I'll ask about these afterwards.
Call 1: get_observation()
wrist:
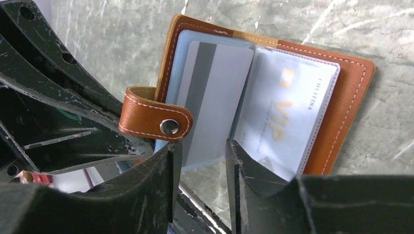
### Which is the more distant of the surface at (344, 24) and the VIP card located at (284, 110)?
the VIP card located at (284, 110)

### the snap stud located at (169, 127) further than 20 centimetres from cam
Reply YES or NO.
NO

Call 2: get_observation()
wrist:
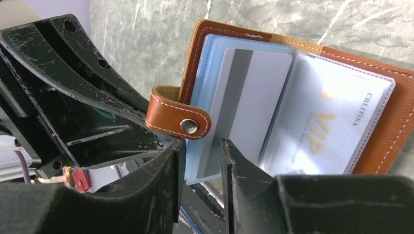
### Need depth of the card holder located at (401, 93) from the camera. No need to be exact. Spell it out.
eleven centimetres

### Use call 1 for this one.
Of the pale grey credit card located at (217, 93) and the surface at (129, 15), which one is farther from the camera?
the surface at (129, 15)

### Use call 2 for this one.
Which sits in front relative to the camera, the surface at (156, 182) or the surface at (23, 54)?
the surface at (156, 182)

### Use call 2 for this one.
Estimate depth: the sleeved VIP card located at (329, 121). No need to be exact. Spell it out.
fourteen centimetres

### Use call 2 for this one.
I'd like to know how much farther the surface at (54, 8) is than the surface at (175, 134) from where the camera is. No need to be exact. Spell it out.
forty-four centimetres

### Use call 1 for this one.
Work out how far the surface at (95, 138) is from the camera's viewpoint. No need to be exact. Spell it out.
fifteen centimetres

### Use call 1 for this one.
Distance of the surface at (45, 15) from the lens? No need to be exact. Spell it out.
fifty-eight centimetres

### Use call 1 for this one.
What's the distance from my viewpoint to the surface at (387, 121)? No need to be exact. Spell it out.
twelve centimetres

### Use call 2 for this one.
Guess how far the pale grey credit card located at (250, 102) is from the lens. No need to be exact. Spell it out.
fifteen centimetres

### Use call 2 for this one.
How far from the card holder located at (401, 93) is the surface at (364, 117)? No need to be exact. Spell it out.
two centimetres

